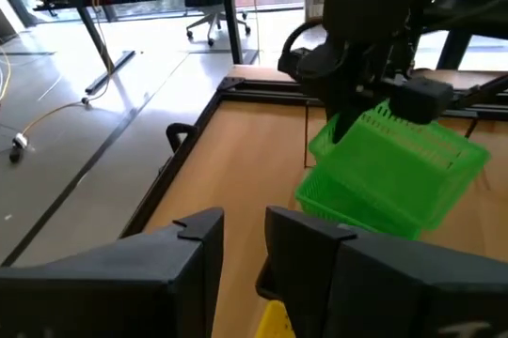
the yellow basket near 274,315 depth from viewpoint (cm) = 32.6
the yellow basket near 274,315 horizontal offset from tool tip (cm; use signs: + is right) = 5.3
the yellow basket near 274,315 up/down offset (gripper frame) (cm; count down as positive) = 20.2
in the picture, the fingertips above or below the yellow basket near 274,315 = above
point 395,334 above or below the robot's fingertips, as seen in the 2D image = below
